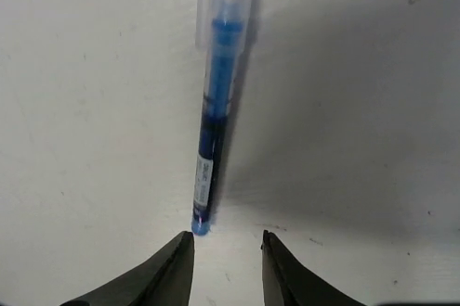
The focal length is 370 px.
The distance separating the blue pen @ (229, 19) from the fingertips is 0.08 m.
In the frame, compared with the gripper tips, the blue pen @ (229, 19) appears higher.
